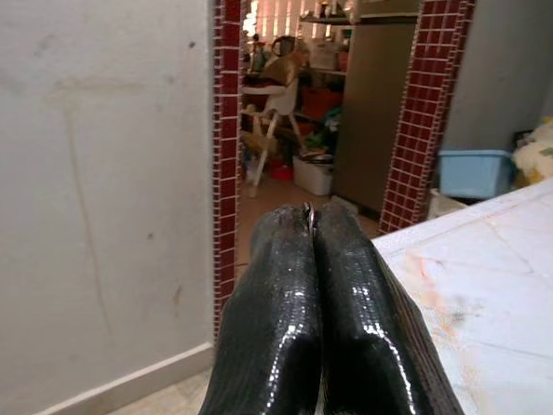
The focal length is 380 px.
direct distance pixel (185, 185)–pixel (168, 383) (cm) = 55.8
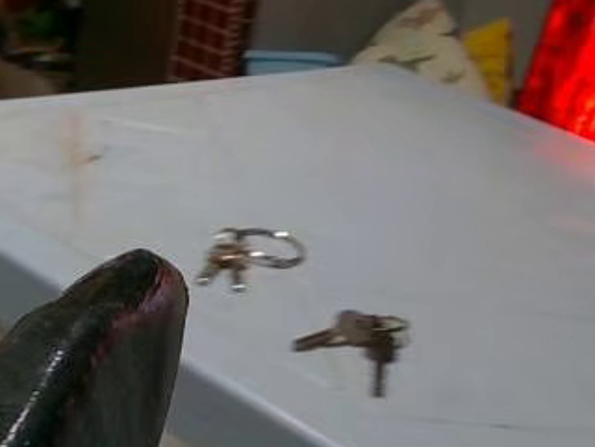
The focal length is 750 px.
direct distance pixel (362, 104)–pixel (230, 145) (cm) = 26.6
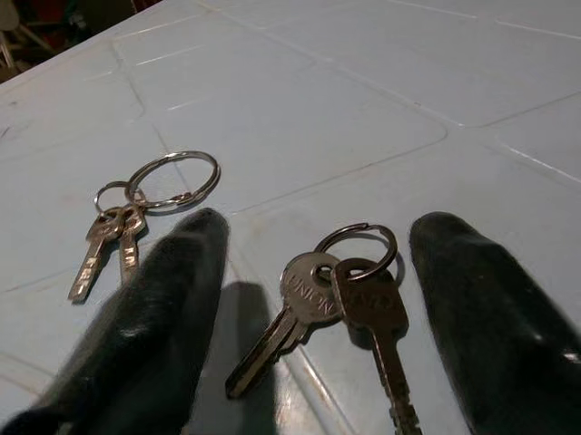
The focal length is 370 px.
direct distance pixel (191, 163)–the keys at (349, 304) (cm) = 10.5
